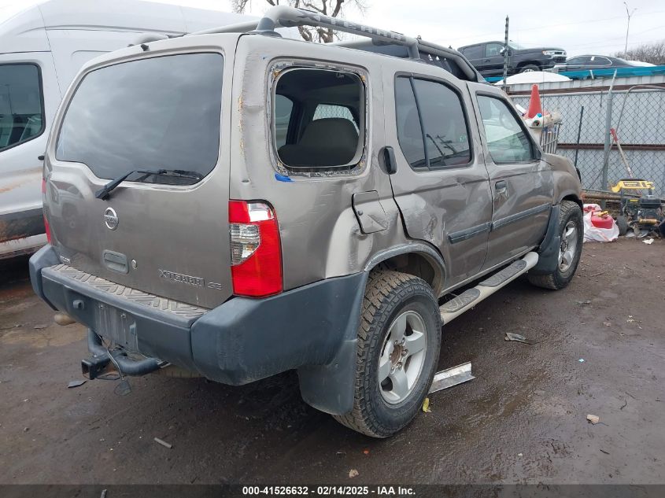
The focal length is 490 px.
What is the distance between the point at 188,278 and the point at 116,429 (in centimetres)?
133

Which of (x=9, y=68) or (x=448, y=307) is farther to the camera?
(x=9, y=68)

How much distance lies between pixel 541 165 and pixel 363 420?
9.31 feet

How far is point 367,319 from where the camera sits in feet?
8.11

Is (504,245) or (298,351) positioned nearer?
(298,351)

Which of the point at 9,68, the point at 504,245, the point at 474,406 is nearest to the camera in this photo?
the point at 474,406

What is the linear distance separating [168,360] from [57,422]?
1343 mm

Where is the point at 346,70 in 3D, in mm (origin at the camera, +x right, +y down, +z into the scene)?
(70, -889, 2430)

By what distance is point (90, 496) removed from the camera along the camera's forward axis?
7.78ft

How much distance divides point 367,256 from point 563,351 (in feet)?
7.31

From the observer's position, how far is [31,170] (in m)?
5.21

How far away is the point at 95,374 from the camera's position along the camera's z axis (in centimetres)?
254

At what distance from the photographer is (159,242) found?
2232mm

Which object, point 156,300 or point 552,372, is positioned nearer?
point 156,300

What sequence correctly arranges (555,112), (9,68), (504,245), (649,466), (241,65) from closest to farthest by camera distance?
(241,65) < (649,466) < (504,245) < (9,68) < (555,112)

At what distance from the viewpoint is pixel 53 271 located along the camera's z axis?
109 inches

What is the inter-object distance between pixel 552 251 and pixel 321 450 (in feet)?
10.0

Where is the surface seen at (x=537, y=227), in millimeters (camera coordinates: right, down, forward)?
(1797, -186, 4273)

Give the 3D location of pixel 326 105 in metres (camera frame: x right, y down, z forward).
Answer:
(-0.04, -1.01, 3.43)

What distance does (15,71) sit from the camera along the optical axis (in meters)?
5.16

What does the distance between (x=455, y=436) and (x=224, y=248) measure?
5.68 ft

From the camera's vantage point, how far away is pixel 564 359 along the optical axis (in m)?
3.62

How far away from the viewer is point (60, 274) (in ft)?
8.83
